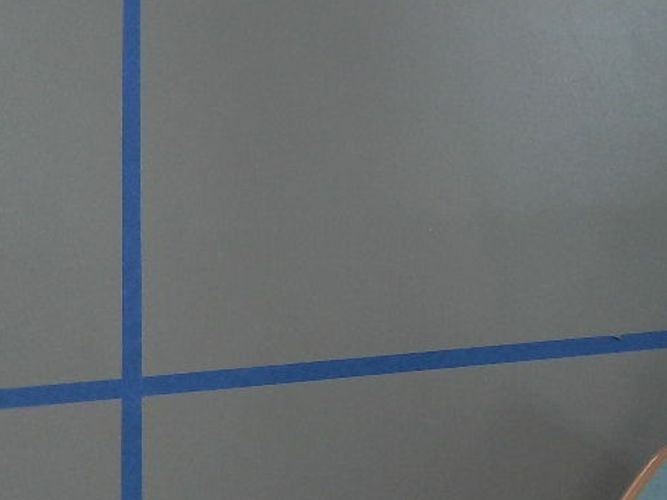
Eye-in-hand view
- How far is the spot at pixel (418, 345) from where the picture was taken?
(A) 168.0 centimetres
(B) 35.4 centimetres
(C) 77.1 centimetres
- (B)
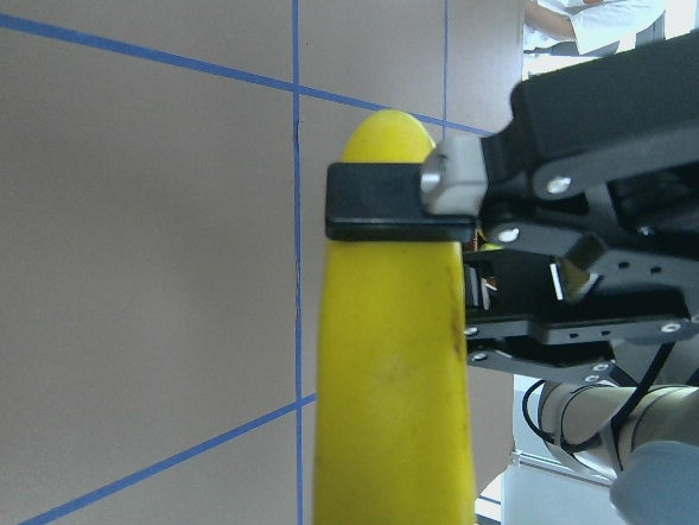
- How far is the spot at pixel (2, 380) from where the picture was taken?
(A) 178.8 centimetres
(B) 87.4 centimetres
(C) 365.6 centimetres
(D) 42.8 centimetres
- (D)
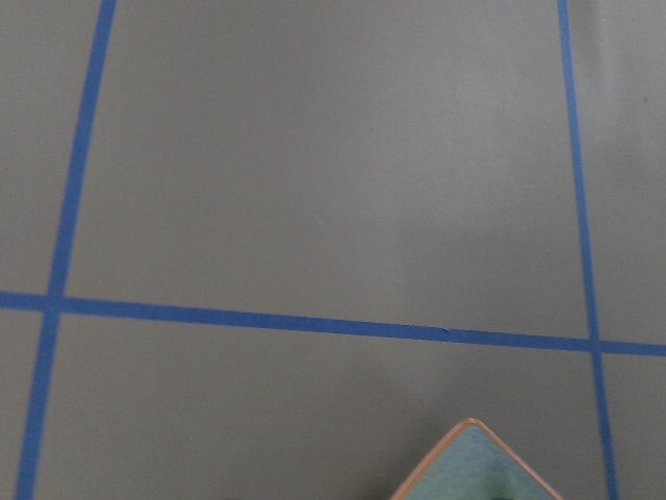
- How far is the spot at pixel (509, 339) from where the picture was taken?
(A) 68.6 centimetres
(B) 38.7 centimetres
(C) 21.8 centimetres
(D) 121.5 centimetres
- (B)
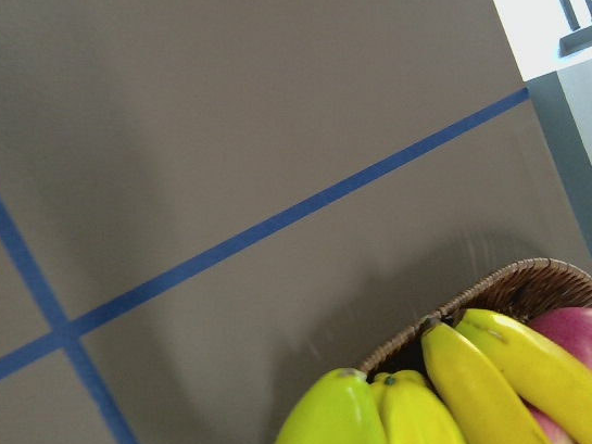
- How far is the spot at pixel (556, 289) from where the picture was taken?
(A) 72.9 centimetres
(B) 39.5 centimetres
- (B)
